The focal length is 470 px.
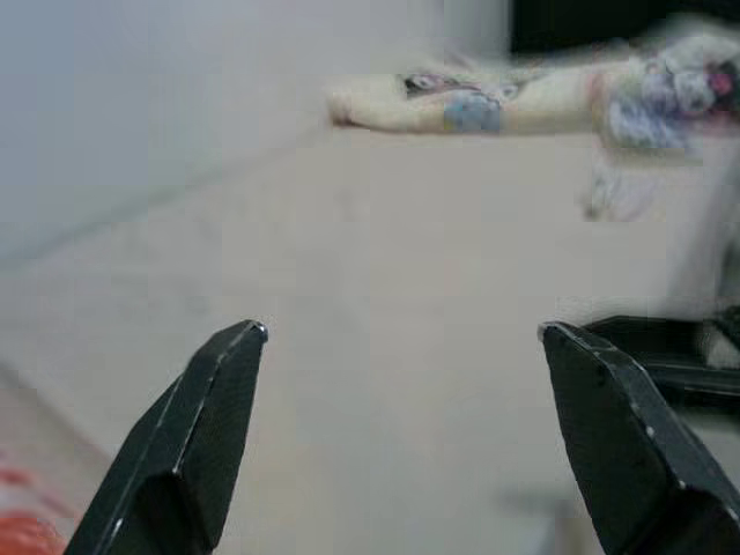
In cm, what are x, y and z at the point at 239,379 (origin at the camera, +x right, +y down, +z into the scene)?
(-2.7, 2.1, 9.4)

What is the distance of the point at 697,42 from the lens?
1039mm

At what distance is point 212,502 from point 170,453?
14 mm

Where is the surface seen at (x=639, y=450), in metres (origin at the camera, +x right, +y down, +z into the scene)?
(0.041, 0.027, 0.072)

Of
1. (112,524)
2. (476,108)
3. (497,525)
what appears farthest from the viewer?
(476,108)

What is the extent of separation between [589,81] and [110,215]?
3.502 feet

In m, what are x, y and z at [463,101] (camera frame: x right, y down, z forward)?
(0.214, -0.426, 1.149)

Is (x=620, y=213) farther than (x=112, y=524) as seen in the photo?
Yes

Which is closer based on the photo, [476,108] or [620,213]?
[620,213]

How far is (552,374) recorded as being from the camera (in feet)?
0.355

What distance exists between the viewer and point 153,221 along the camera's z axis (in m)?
0.959

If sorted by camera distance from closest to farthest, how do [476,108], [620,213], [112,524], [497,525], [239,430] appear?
[112,524] < [239,430] < [497,525] < [620,213] < [476,108]

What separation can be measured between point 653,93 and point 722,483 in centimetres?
119.0

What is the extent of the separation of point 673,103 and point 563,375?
1171 mm

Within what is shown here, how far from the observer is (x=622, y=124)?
40.92 inches

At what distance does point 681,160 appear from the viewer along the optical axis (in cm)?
96.3

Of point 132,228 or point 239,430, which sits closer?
point 239,430

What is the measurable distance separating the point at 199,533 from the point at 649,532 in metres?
0.069

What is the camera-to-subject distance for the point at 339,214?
89.0 centimetres

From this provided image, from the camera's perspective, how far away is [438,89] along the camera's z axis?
1.222 m

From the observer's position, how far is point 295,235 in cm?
85.3

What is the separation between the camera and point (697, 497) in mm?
64

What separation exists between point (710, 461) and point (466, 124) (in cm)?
117.9
